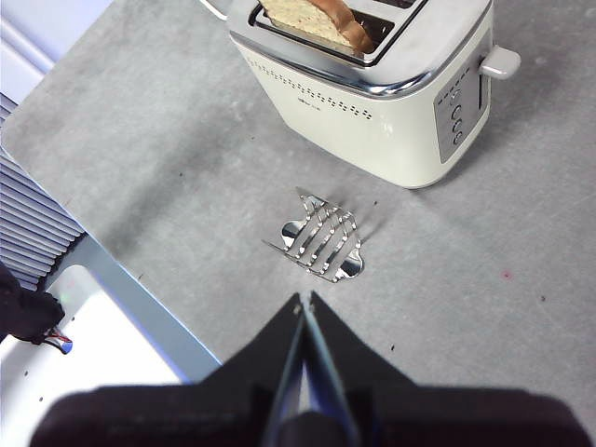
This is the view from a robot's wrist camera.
Question: I'd like to know which is nearer the camera: pixel (17, 256) or pixel (469, 121).
Answer: The nearer one is pixel (469, 121).

Question: How far away does pixel (430, 187) sit from the point where this was shot? [mm] A rough figure will do.
Answer: Maybe 474 millimetres.

Question: Give the depth of pixel (346, 393) relative to the camera. [mm] A rough figure will do.
Answer: The depth is 74 millimetres.

Question: Which one is more in the foreground, pixel (265, 269) or pixel (500, 290)?
Answer: Pixel (500, 290), I think.

Question: Find the depth of pixel (374, 302). [mm] A rough figure will do.
Answer: Looks like 445 millimetres.

Question: dist pixel (430, 187) to pixel (17, 256)? [mm] A rough figure will do.
Answer: My estimate is 1681 millimetres.

Question: Give the 3D distance separating pixel (346, 393) and pixel (265, 269). [mm] A rough figure will do.
Answer: I'd say 434 millimetres.

